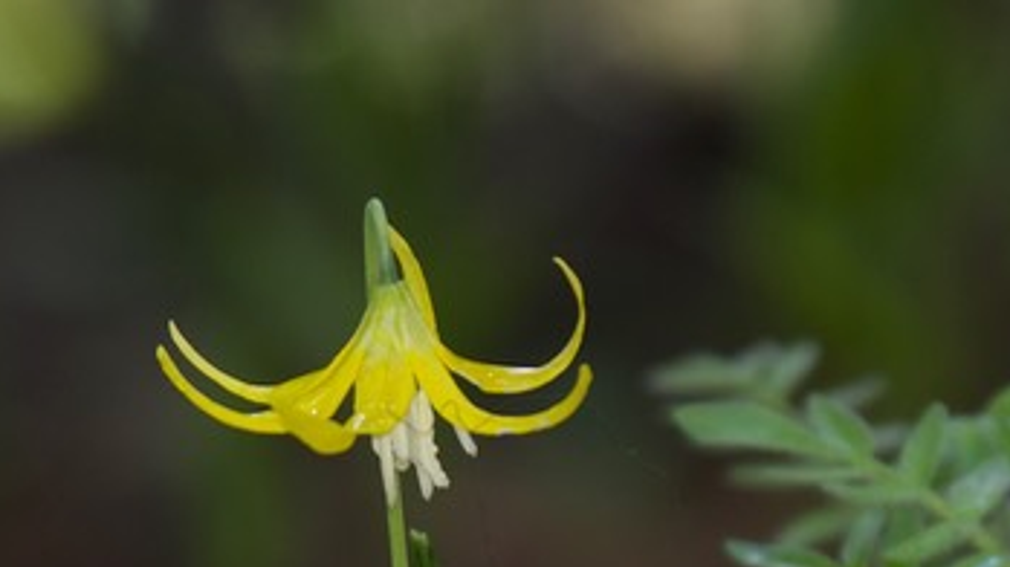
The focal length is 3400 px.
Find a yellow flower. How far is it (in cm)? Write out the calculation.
Location: (392, 377)
Endpoints: (177, 389), (583, 365)
Apparent size = sqrt((583 - 177)^2 + (389 - 365)^2) = 407 px
True size ≈ 6.1 cm
Depth = focal length * true size / apparent size = 3400 * 6.1 / 407 = 51.0 cm
